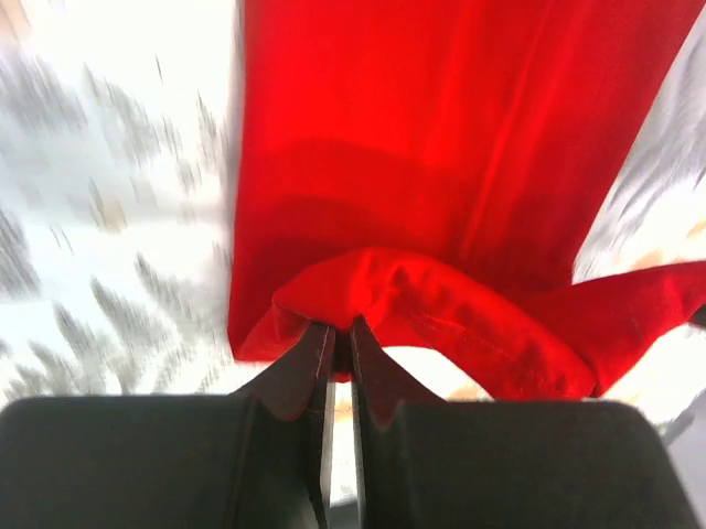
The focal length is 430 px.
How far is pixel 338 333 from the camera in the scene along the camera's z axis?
0.448 feet

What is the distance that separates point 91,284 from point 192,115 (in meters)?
0.08

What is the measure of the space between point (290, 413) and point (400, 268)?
0.14 m

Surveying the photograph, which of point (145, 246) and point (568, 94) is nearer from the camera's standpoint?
point (145, 246)

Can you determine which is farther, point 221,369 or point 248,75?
point 221,369

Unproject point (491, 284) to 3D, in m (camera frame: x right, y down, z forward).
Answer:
(0.083, 0.009, 0.245)

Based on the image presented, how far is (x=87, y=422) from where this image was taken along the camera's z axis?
3.3cm

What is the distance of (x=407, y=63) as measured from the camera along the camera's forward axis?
0.522ft

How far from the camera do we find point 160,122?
5.64 inches

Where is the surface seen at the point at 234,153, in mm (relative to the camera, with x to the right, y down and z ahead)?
(-40, -42, 159)

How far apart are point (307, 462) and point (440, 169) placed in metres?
0.15

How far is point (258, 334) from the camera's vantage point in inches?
7.81

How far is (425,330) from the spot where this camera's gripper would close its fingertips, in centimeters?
9.4

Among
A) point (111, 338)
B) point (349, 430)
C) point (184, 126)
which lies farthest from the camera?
point (349, 430)

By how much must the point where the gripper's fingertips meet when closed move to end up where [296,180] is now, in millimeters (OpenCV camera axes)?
(-17, -52, 19)

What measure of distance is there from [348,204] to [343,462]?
0.22 m

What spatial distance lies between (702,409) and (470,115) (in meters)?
0.71

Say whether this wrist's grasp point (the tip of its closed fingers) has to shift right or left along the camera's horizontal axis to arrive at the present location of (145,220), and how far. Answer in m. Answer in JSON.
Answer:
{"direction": "left", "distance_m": 0.073}

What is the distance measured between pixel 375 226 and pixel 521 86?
87 mm

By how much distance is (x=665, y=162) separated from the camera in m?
0.26

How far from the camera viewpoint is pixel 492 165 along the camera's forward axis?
202mm

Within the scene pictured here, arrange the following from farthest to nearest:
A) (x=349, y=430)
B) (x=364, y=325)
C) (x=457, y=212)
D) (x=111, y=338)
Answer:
1. (x=349, y=430)
2. (x=457, y=212)
3. (x=111, y=338)
4. (x=364, y=325)

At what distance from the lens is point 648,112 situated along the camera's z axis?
224 millimetres

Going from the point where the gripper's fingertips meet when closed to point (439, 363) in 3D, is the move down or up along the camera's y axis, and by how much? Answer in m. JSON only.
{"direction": "down", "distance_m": 0.045}

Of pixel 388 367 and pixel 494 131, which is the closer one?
pixel 388 367

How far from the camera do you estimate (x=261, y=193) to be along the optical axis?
167mm

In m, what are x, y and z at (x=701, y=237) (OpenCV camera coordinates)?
(0.282, -0.025, 0.337)
